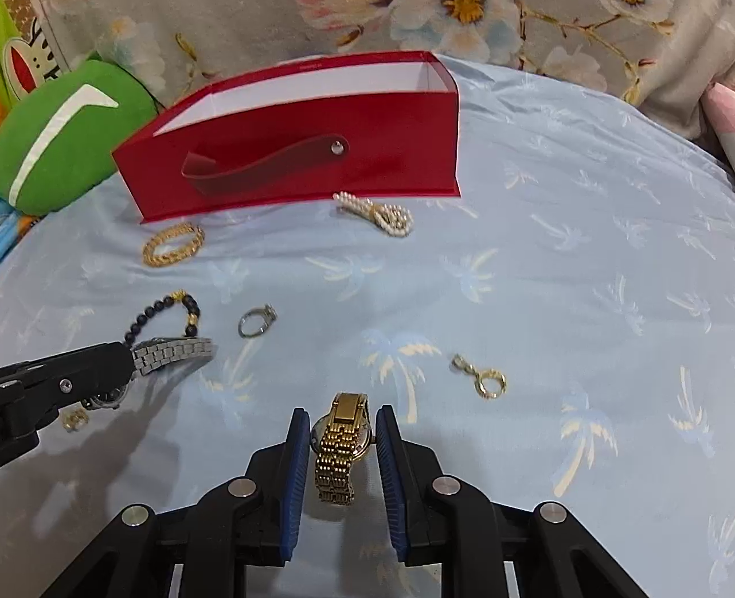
Looking at this photo, what's the depth of the gold watch at pixel <341, 441>? Roughly 11.3 centimetres from the viewpoint.
What depth does the camera see point <592, 450> at? About 13.2 centimetres from the camera.
Estimate how far from the lens point <525, 555> is. I'd say 6.0 centimetres.
What distance separates point <237, 226> from the camera? Depth: 28.7 centimetres.
Depth reading at point <466, 445>? It's about 14.3 centimetres away.
